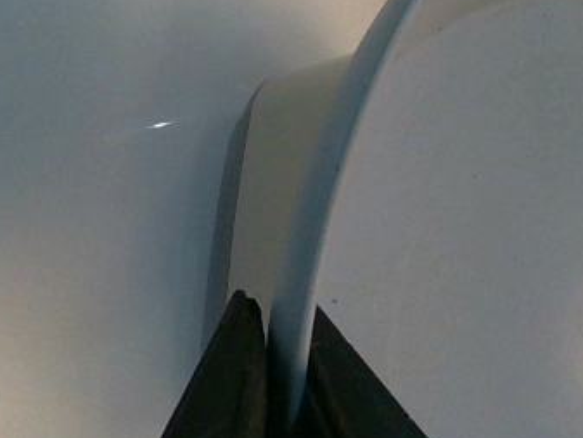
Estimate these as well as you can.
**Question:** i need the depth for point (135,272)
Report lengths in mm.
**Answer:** 414 mm

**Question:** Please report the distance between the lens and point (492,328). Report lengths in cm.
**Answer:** 14.4 cm

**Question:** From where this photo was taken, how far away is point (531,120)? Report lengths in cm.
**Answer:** 14.8 cm

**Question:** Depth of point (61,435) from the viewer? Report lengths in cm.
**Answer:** 37.4 cm

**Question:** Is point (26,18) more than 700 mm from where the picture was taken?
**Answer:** no

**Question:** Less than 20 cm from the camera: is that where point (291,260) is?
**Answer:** yes

